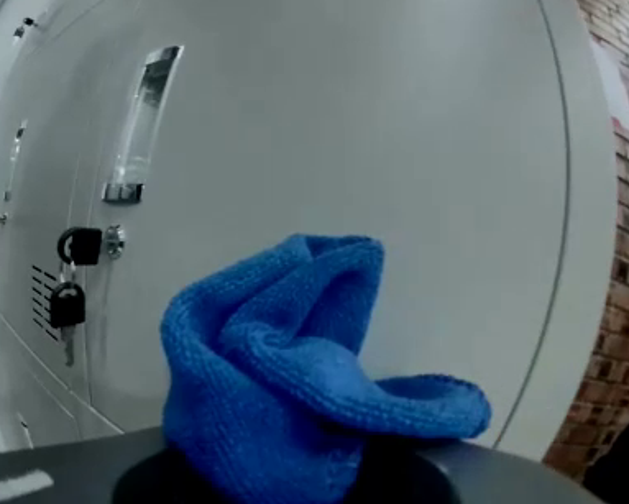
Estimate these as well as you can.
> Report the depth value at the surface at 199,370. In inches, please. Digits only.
2.0
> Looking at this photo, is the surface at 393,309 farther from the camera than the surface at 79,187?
No
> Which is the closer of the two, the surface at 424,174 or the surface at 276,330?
surface at 276,330
